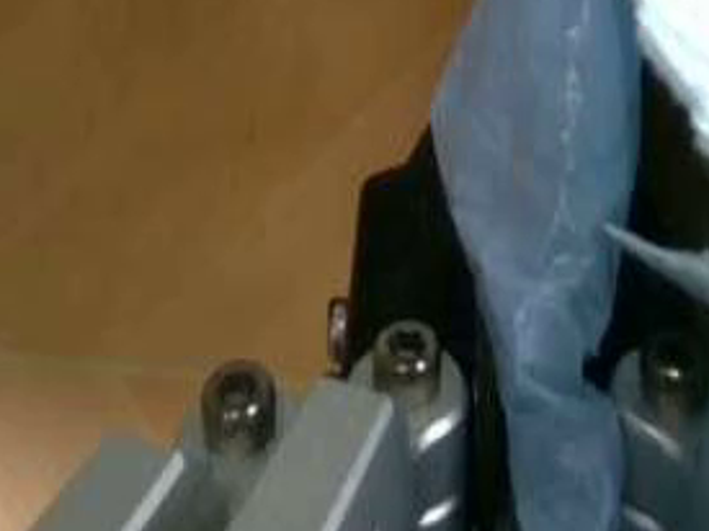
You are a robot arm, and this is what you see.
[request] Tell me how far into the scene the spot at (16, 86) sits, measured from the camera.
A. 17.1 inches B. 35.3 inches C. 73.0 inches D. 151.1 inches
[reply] B.
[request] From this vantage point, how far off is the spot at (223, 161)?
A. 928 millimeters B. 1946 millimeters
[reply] A.
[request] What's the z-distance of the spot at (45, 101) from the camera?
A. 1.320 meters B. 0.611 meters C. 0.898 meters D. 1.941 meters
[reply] C.
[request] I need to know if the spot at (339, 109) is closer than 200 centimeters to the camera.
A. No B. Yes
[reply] B.
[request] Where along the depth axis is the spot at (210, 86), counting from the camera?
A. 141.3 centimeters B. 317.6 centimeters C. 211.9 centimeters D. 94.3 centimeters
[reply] D.
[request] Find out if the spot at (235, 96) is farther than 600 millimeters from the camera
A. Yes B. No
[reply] A.
